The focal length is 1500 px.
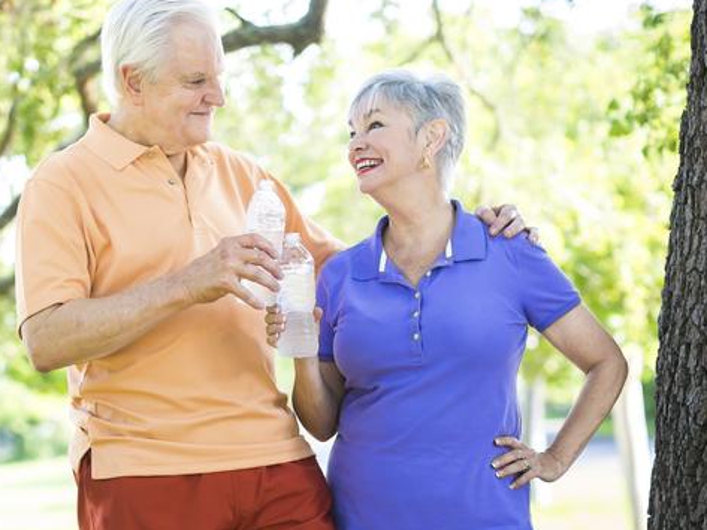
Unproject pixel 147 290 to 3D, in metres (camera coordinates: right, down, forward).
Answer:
(-0.45, 0.06, 3.28)

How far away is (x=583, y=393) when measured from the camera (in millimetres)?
3610

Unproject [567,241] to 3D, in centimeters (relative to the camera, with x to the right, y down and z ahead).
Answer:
(184, -21, 1302)

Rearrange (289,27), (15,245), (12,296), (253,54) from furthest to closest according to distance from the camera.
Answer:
(12,296), (253,54), (289,27), (15,245)

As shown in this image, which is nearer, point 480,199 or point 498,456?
point 498,456

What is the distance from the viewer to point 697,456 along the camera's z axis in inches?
125

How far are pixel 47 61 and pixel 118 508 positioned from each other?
6.66 m

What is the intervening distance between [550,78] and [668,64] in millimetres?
6645

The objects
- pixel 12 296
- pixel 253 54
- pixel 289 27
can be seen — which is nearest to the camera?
pixel 289 27

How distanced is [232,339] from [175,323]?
0.51ft

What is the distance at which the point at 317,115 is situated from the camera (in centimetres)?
1304

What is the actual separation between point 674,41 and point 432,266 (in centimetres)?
382

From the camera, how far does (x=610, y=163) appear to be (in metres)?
13.6

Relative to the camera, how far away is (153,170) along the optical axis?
11.8ft

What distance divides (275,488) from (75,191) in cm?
84

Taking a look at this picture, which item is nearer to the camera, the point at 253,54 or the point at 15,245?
the point at 15,245

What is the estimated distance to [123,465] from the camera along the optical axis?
342 cm

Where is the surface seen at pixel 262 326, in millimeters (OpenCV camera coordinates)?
(-221, 149, 3642)

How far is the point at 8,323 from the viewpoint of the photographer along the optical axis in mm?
16646

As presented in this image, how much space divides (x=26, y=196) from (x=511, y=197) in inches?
323

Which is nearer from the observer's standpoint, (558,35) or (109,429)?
(109,429)

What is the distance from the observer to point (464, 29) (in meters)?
10.4

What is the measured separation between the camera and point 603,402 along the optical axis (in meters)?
3.60
